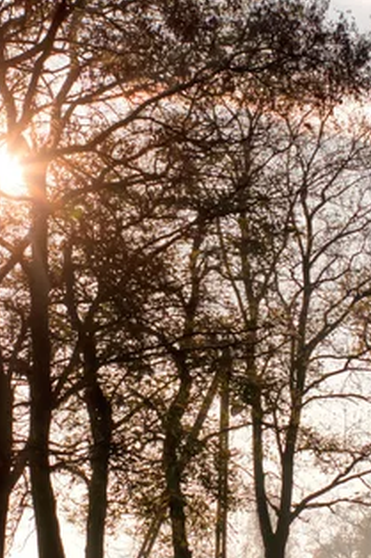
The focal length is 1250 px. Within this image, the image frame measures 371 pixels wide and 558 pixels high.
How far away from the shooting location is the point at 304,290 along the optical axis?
30.3 m

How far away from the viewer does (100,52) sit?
18387 millimetres

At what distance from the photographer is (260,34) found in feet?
59.2

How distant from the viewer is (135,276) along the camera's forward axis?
736 inches

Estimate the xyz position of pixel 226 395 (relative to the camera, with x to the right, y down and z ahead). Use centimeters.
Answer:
(73, 208, 2234)

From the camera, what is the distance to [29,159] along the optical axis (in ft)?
58.3

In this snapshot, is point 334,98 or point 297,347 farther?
point 297,347

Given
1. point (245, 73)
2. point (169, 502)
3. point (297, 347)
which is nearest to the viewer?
point (245, 73)

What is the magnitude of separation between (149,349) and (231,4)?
17.8ft

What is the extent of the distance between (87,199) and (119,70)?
6.47 feet

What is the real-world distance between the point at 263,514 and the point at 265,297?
5360mm

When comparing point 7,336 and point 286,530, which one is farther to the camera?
point 286,530

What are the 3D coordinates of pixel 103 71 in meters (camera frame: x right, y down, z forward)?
(-1.22, -3.09, 18.77)

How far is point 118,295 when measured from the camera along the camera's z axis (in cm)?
1903

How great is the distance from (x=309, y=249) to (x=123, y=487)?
34.8 feet

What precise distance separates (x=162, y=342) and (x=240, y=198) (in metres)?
2.79

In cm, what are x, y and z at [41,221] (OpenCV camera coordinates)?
(-228, -92, 1998)

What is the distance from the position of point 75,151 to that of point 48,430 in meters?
5.15

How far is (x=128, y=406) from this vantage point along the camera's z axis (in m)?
22.0

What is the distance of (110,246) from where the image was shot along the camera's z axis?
1858 cm

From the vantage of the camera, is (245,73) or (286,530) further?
(286,530)

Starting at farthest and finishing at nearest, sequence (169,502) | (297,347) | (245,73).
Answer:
1. (297,347)
2. (169,502)
3. (245,73)

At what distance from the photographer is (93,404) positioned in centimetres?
2224
